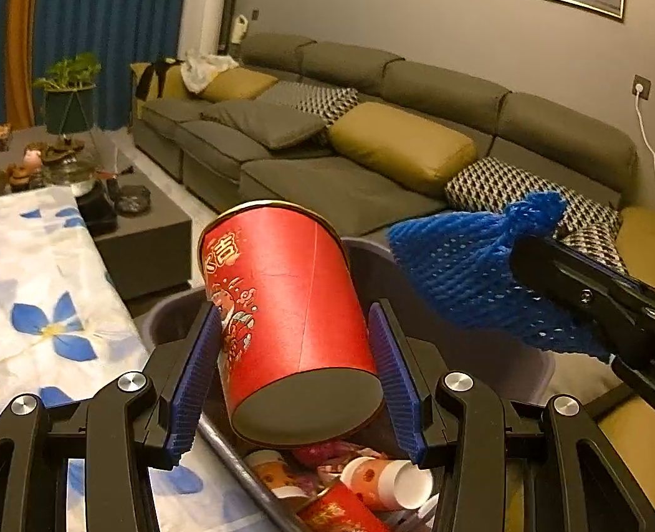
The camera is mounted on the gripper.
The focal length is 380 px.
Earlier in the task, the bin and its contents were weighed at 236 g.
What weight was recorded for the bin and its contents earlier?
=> 236 g
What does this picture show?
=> A gripper holds a red paper cup above a bin with other cups in it, in a living room with a long sofa and a table covered in a floral cloth.
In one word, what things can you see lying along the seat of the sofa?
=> Cushions
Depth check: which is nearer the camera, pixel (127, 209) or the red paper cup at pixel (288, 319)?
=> red paper cup at pixel (288, 319)
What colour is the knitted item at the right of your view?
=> Bright blue
